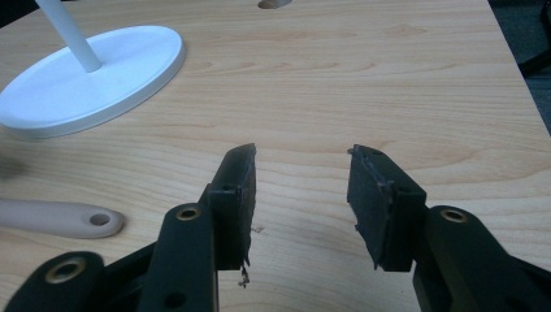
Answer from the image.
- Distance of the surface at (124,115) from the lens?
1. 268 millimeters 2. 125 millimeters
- 1
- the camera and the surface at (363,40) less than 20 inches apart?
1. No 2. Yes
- 2
